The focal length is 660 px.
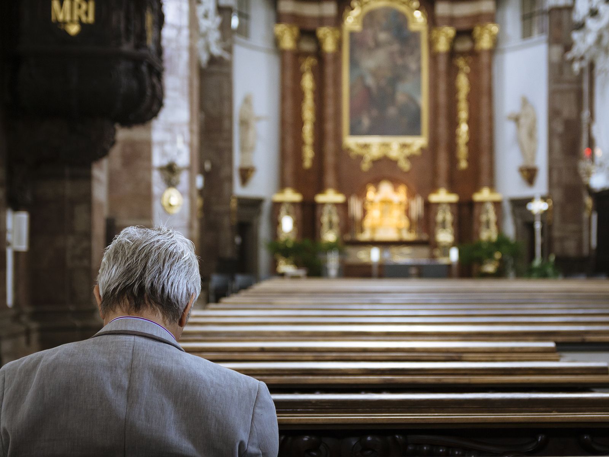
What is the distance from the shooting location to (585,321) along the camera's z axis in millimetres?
4629

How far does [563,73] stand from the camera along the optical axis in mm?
19359

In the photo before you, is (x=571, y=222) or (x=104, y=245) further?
(x=571, y=222)

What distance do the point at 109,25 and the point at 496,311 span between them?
416 cm

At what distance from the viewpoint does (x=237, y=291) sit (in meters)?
12.7

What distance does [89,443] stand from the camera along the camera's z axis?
1.40 meters

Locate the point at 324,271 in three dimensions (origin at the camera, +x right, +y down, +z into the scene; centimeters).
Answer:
(56, 120, 1853)

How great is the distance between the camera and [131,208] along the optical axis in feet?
34.6

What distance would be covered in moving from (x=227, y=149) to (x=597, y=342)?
49.5 ft

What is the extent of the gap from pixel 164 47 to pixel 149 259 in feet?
34.4

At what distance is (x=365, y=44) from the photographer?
71.0ft

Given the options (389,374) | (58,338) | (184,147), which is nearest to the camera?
(389,374)

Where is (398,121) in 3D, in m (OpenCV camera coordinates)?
(3.05, -3.49, 21.59)

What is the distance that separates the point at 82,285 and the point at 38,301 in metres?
0.48

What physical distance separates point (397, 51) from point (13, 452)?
21497 mm

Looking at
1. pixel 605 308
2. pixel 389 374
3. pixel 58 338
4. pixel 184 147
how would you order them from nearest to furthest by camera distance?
pixel 389 374, pixel 605 308, pixel 58 338, pixel 184 147

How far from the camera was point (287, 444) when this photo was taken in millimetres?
2420

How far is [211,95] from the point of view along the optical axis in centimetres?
1828

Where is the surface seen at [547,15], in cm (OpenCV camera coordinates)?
(729, -641, 1994)

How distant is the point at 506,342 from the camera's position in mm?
3443

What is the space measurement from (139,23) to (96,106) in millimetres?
870

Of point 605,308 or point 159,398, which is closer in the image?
point 159,398
